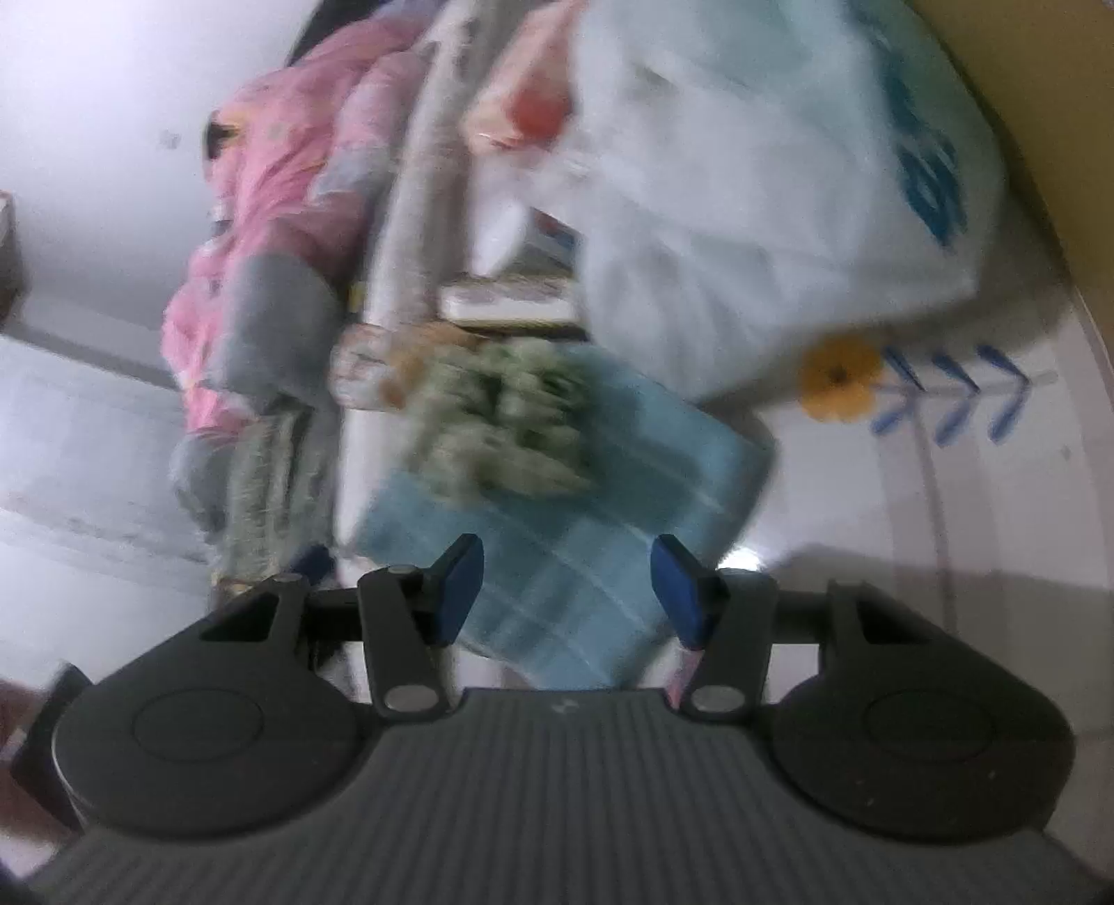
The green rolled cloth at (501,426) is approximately 0.07 m in width.
